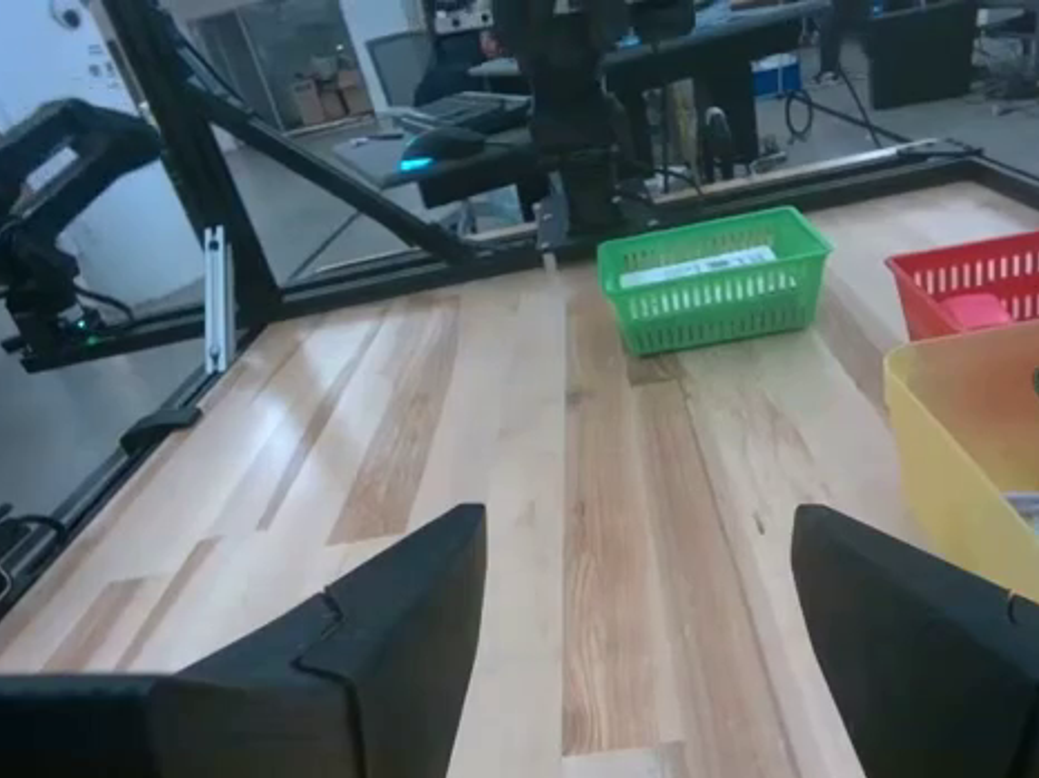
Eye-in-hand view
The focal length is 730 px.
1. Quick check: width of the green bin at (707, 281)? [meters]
About 0.140 meters across.
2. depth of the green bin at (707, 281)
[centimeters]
Maybe 47.4 centimeters.
